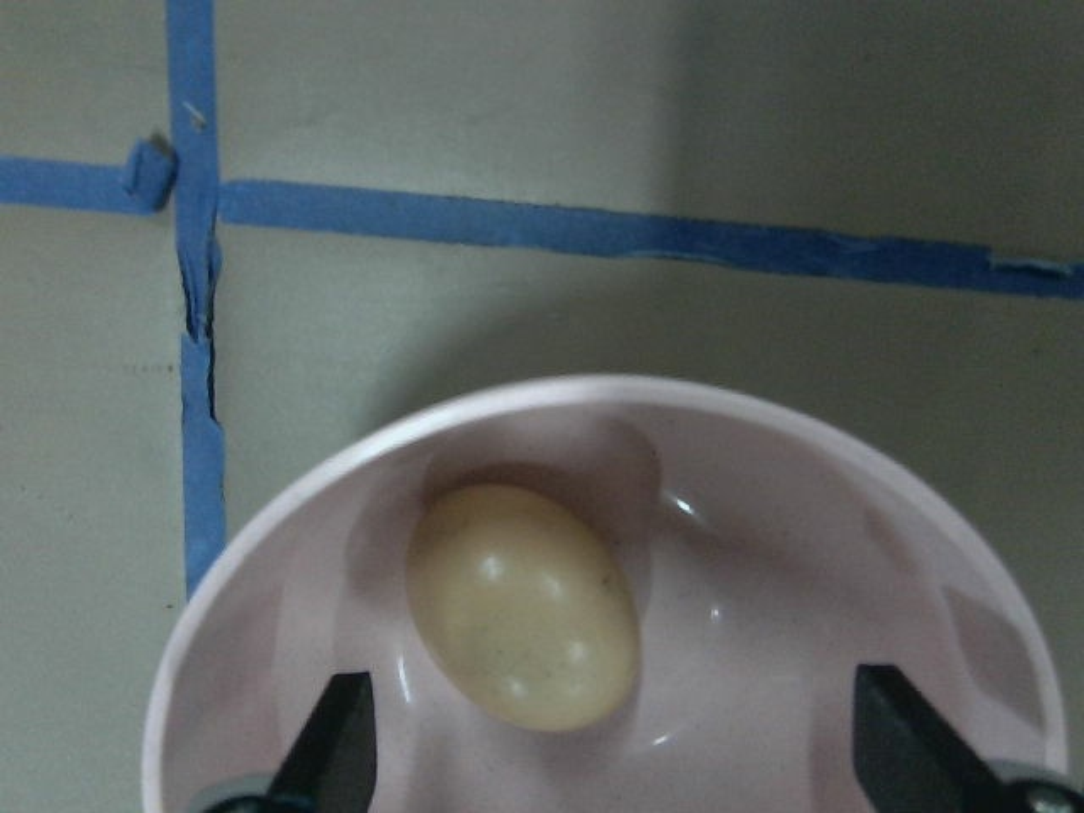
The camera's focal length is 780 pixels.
[request] Does the egg at <517, 591> have a width larger than 2.8 centimetres?
[reply] yes
[request] Estimate the true distance between the bowl at <788, 558> and the egg at <517, 591>. Roughly is fine.
[reply] 6 centimetres
